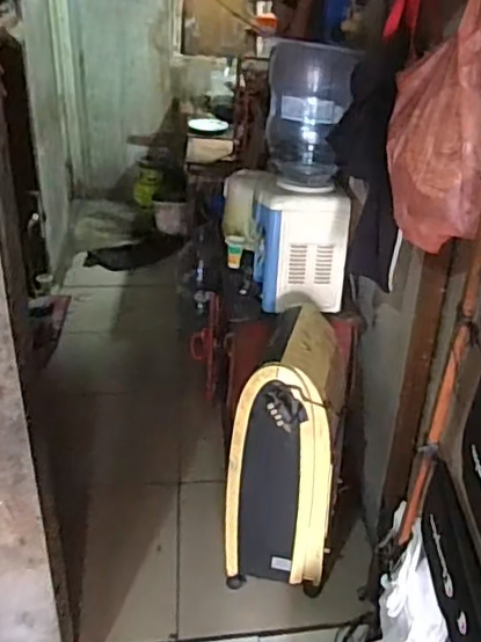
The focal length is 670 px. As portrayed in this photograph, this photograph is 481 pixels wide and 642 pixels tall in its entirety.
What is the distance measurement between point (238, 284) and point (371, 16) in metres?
0.913

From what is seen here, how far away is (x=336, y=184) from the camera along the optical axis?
1886 millimetres

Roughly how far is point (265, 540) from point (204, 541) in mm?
292

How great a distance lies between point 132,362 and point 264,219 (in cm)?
120.5

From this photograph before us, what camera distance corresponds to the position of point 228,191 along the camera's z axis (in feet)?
7.646

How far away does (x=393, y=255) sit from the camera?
1544 mm

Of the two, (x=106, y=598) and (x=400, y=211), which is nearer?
(x=400, y=211)

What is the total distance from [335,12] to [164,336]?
1546 millimetres

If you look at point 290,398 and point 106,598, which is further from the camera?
point 106,598

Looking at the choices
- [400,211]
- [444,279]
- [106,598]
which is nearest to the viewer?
[400,211]

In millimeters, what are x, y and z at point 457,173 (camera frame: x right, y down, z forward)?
(374, -255, 1105)

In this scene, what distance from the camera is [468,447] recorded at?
111.0 centimetres

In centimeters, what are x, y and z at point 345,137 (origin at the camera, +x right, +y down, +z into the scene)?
(25.2, -42.9, 153.8)

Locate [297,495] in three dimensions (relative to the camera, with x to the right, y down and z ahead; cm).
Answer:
(15.3, 43.7, 169.9)

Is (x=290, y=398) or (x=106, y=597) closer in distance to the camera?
(x=290, y=398)

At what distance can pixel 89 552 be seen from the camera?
2134 mm

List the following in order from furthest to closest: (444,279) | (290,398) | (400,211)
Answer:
(290,398)
(444,279)
(400,211)

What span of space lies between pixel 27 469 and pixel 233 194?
1.265 metres

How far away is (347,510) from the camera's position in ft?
6.914

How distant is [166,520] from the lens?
2148 millimetres

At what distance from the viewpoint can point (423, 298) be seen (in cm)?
148.6

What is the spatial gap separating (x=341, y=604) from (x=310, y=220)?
3.585 feet

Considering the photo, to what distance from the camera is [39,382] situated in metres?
2.841
